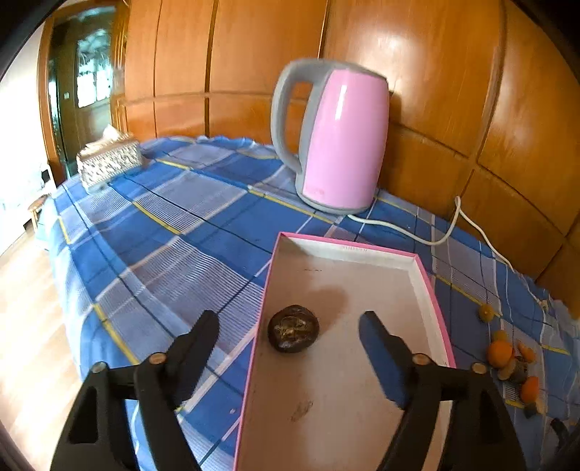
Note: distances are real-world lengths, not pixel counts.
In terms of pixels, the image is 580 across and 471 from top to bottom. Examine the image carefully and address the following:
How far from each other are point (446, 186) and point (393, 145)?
5.83 inches

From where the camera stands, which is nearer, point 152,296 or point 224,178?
point 152,296

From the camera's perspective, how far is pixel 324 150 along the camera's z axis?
0.970 feet

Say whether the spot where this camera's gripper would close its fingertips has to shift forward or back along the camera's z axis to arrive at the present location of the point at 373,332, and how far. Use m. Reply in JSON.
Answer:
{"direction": "back", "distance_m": 0.041}

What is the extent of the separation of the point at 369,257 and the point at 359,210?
0.117m

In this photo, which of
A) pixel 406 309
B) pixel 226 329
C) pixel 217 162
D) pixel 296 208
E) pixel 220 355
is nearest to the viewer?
pixel 220 355

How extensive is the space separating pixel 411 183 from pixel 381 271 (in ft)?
0.950

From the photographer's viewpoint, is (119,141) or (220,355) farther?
(119,141)

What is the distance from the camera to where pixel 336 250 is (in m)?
0.264

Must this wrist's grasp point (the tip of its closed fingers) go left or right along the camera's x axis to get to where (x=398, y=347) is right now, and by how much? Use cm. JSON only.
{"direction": "right", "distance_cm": 4.4}

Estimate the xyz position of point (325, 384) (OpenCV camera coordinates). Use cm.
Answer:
(3.1, 11.1, 16.2)

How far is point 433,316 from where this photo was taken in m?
0.198

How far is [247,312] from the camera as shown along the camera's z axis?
0.689ft

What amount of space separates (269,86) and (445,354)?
0.638 m

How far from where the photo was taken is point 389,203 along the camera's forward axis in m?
0.407

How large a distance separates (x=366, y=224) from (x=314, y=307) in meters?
0.187

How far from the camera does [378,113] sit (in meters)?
0.256

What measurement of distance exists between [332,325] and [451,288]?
20.8 cm

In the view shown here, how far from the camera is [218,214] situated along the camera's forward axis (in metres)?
0.327

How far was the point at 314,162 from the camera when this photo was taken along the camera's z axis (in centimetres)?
31.5

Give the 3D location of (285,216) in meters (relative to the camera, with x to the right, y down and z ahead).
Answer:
(-0.003, -0.055, 0.337)

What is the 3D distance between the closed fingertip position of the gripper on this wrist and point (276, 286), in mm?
98

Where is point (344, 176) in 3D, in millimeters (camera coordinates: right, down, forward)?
(85, -113, 313)

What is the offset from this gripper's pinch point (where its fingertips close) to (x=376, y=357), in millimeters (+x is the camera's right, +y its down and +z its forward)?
(38, 10, -48)

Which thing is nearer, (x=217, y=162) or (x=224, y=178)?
(x=224, y=178)

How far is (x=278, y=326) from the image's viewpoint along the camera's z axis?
17.8 cm

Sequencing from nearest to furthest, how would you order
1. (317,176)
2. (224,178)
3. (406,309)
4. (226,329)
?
(226,329), (406,309), (317,176), (224,178)
